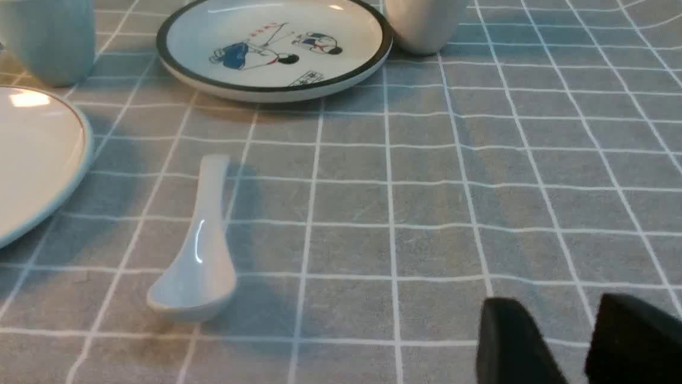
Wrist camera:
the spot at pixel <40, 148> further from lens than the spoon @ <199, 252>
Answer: Yep
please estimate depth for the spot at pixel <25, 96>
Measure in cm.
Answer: 38.7
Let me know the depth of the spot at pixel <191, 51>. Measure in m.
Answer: 0.454
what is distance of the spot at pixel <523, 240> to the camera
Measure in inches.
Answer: 12.4
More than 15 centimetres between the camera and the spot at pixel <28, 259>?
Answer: Yep
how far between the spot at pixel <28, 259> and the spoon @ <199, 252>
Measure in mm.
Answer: 93
